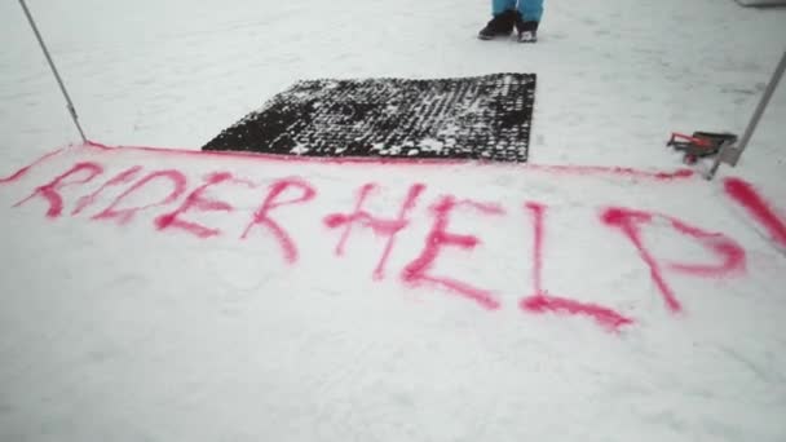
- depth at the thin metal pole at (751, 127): 6.5 ft.
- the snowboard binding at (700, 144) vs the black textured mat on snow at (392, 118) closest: The snowboard binding.
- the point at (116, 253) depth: 7.3 ft.
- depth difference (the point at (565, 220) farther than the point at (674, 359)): 1.5 ft.
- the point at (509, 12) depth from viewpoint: 12.9 ft.
